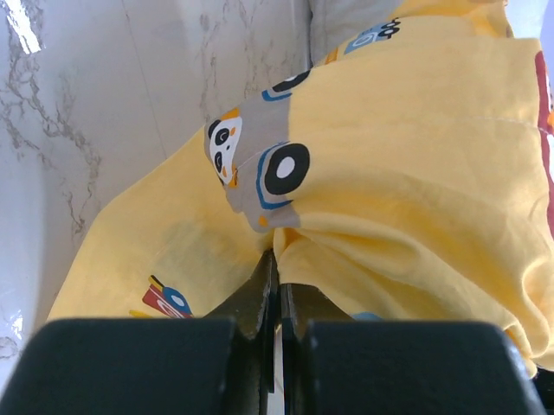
Input: I'm checking: the spot at pixel (85, 396) further than 6 centimetres from the camera? True or false?
Output: False
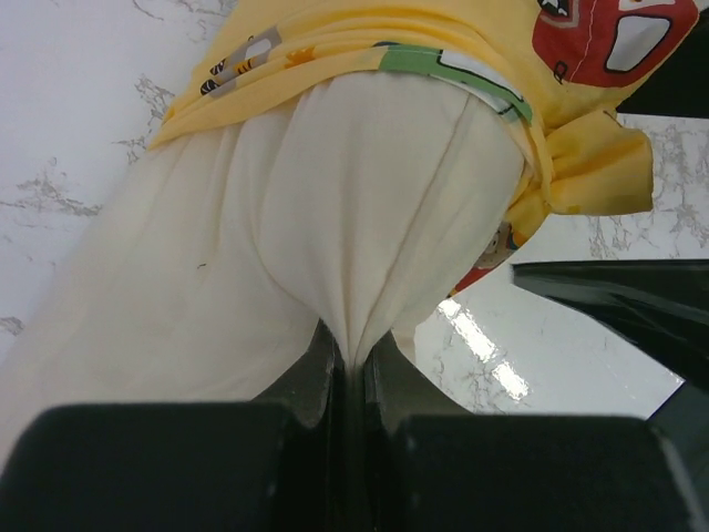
Input: I'm checking: the spot at pixel (670, 391) further than 60 centimetres from the camera? True or false?
Output: False
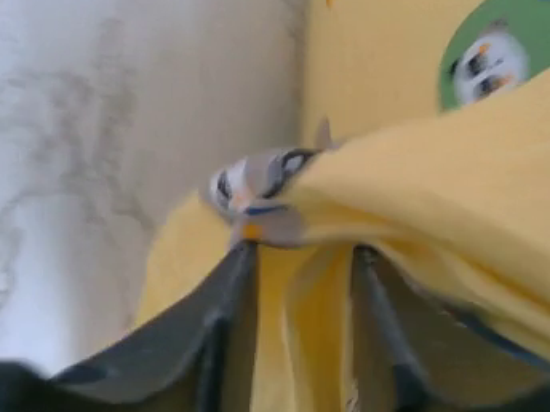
Input: I'm checking: the spot at pixel (128, 141) further than 60 centimetres from the camera? True or false?
Output: False
